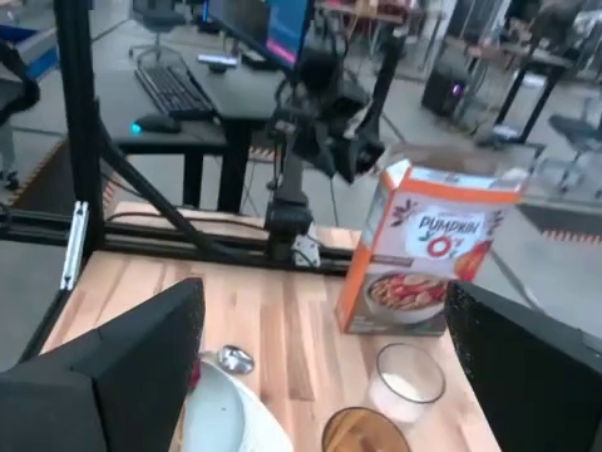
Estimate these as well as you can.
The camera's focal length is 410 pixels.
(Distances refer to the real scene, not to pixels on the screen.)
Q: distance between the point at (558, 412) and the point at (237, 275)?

I'd say 75.3 centimetres.

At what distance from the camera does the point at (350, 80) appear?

Maybe 59.1 centimetres.

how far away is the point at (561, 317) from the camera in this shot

I'd estimate 248.6 centimetres.

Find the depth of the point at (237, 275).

I'd estimate 79.8 centimetres.

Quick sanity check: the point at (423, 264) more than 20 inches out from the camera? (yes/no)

Yes

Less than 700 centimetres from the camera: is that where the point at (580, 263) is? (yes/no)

Yes

